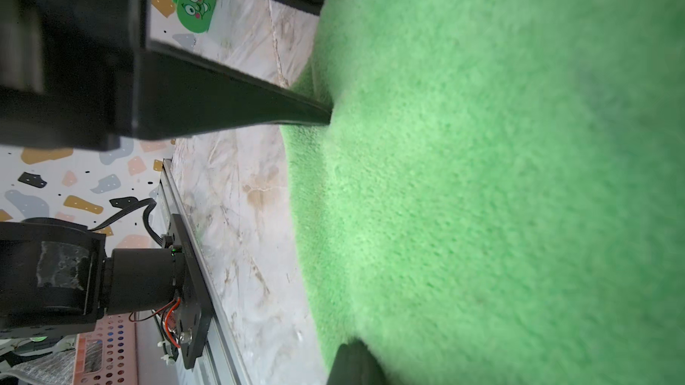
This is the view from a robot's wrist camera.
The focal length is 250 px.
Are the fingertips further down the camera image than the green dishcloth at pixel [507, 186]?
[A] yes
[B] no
[A] yes
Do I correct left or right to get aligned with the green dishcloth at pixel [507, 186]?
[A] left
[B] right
[B] right
